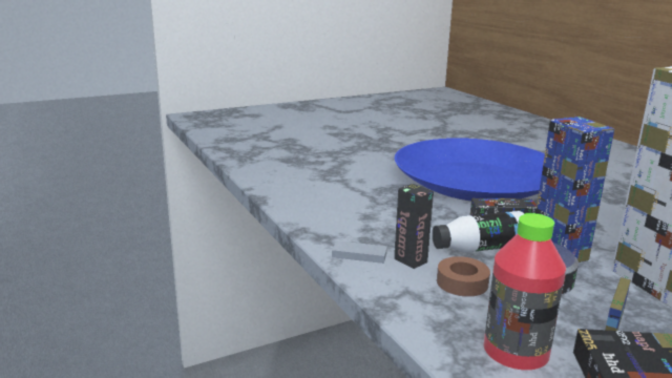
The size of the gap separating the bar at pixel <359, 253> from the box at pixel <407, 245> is 1.1 centimetres.
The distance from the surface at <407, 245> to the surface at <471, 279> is 9.2 centimetres.
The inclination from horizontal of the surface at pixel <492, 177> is 0°.
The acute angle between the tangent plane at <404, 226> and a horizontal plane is 90°.
